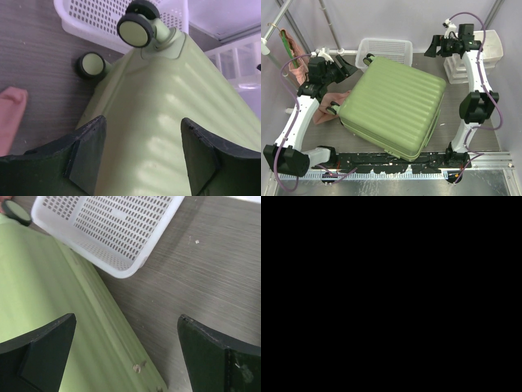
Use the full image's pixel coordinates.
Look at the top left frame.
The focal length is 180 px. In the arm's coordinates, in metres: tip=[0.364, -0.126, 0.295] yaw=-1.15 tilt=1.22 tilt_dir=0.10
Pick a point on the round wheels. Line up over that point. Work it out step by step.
Round wheels: pixel (135, 29)
Where the gripper would land: (57, 131)
Offset right in the picture ≈ 0.037 m
Offset up in the picture ≈ 0.136 m
Picture right, in the arm's axes = (cos(yaw), sin(yaw)) = (cos(-1.15), sin(-1.15)) = (0.408, -0.913)
Picture up, in the arm's axes = (-sin(yaw), cos(yaw)) = (0.913, 0.408)
Move = offset right × picture right + offset up × picture up = 0.037 × (0.408, -0.913) + 0.136 × (0.913, 0.408) = (0.139, 0.022) m
New position = tip + move = (0.364, -0.126) + (0.139, 0.022) = (0.503, -0.104) m
Length of the move = √(0.139² + 0.022²) = 0.141 m
Already lined up (within 0.02 m)? 0.141 ≥ 0.02, so no
